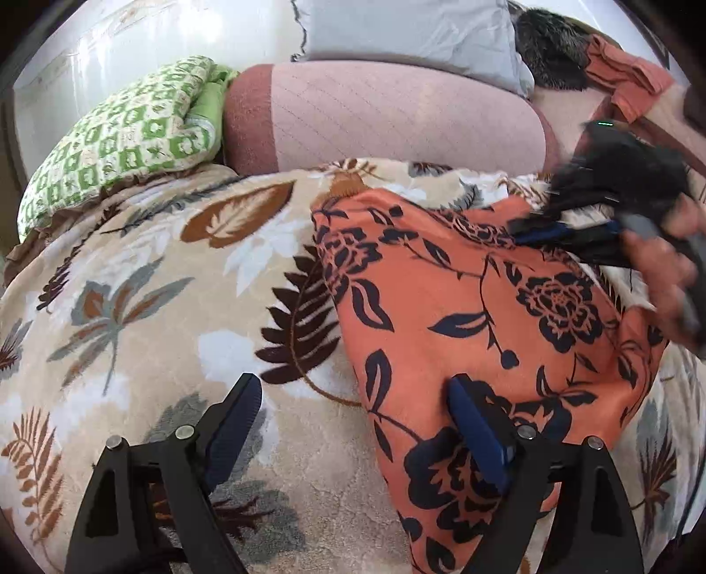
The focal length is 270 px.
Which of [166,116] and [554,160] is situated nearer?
[166,116]

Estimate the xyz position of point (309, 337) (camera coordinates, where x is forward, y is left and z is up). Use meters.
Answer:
(0.186, 0.029, -0.024)

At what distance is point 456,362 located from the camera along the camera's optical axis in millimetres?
118

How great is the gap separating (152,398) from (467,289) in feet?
0.710

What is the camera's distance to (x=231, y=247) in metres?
0.251

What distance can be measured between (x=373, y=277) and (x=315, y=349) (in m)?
0.067

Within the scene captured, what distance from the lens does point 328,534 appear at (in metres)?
0.102

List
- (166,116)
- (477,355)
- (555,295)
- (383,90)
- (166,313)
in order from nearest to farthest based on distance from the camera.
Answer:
(477,355) < (555,295) < (166,313) < (166,116) < (383,90)

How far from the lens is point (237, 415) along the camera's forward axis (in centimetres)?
8.7

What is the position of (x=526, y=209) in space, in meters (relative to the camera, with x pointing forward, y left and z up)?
(0.240, -0.193, 0.103)

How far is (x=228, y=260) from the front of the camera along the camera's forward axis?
237 mm

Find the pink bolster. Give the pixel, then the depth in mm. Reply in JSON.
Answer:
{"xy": [397, 115], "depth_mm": 394}

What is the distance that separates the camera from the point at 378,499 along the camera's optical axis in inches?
4.60

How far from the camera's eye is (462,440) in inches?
3.87

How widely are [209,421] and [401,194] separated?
1.094 feet

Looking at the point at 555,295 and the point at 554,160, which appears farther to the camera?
the point at 554,160

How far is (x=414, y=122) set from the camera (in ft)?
1.327

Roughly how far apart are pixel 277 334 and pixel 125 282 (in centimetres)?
18.9
